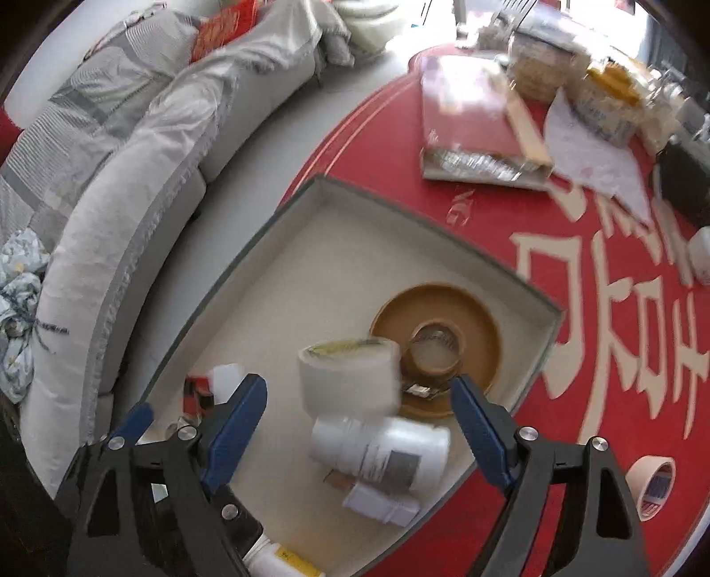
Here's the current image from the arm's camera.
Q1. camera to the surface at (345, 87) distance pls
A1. Roughly 111.8 centimeters.

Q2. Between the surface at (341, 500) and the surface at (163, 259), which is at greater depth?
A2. The surface at (163, 259) lies farther out.

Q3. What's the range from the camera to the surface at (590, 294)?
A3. Estimated at 15.7 centimeters.

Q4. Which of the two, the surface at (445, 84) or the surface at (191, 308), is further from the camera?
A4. My answer is the surface at (191, 308).

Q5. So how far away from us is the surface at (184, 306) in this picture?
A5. Close to 79.8 centimeters.

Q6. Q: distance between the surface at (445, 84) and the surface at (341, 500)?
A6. Straight line: 43.4 centimeters.

